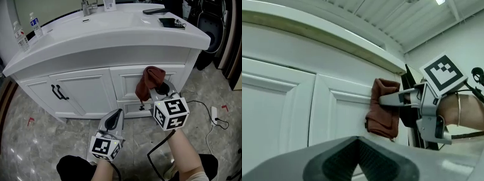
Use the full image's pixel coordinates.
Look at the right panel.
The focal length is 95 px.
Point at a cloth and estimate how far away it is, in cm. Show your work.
Pixel: (383, 113)
Opposite edges: (369, 107), (398, 110)
Size in pixels = sqrt((398 - 369)**2 + (110 - 107)**2) = 29 px
True size ~ 7.1 cm
Depth = focal length * true size / size in pixels = 95 * 7.1 / 29 = 23.3 cm
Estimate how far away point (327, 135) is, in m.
0.174
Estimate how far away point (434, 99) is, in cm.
12.4
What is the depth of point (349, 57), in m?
0.271
